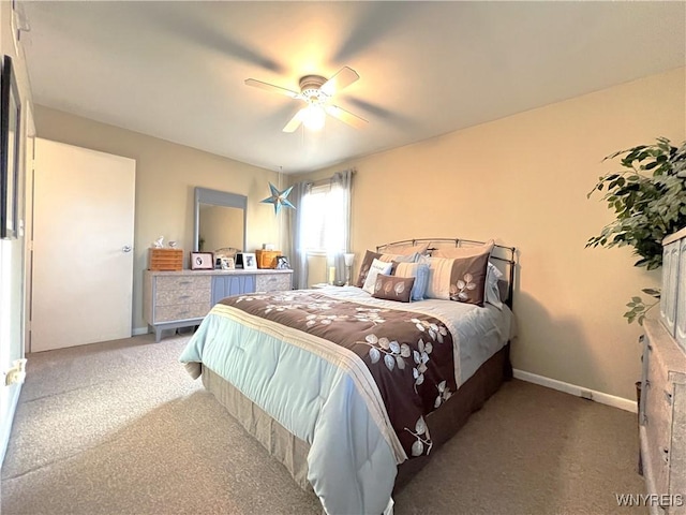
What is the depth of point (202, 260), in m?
4.055
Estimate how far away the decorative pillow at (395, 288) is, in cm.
248.8
